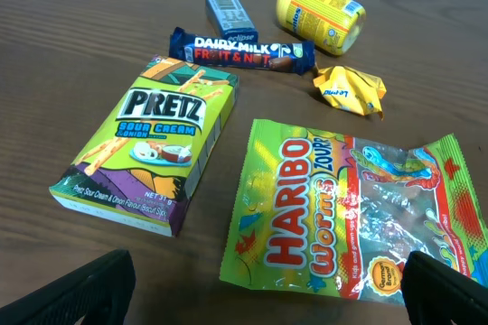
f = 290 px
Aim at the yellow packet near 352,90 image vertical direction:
up
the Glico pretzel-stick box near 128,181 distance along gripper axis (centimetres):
9.0
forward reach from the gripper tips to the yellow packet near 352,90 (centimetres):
20.8
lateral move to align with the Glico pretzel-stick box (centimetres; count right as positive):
-8.6
